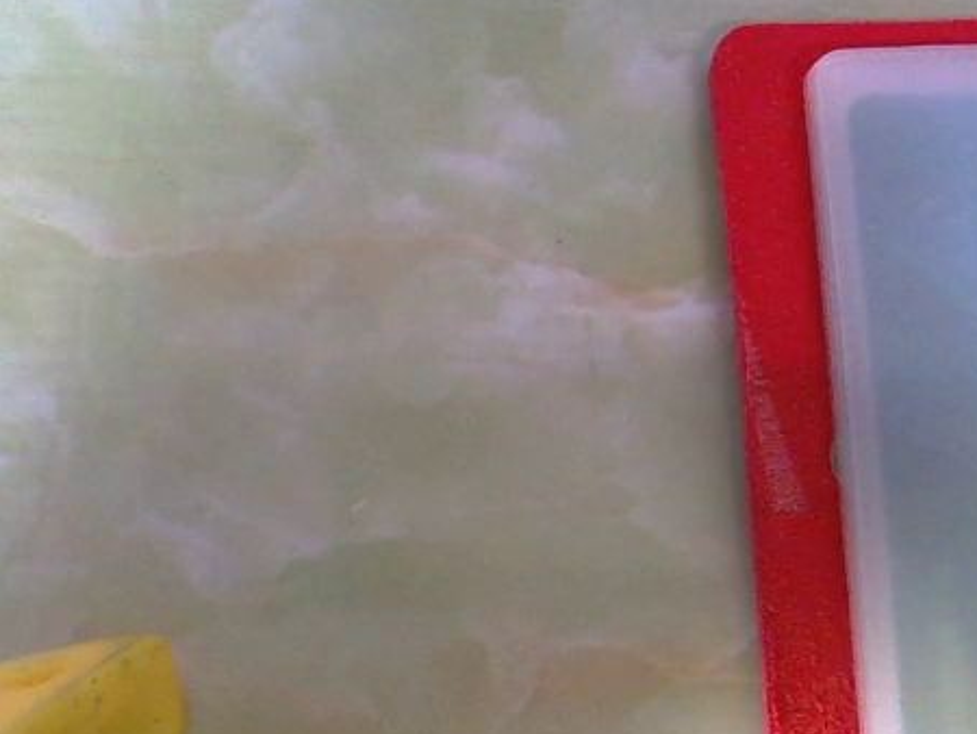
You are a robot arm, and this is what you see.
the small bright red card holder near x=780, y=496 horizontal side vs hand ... right
